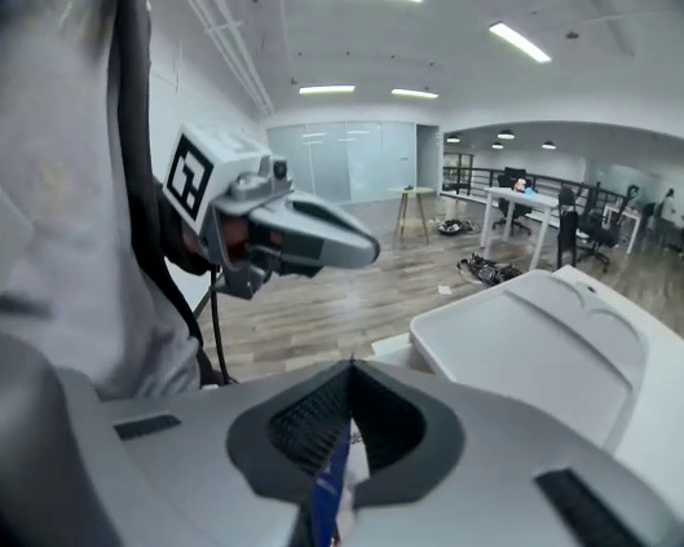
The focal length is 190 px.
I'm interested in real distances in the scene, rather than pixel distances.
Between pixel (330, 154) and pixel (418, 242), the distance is 3.83 metres.
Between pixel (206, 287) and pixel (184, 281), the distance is 0.35 metres.
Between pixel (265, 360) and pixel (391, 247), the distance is 1.94 metres.
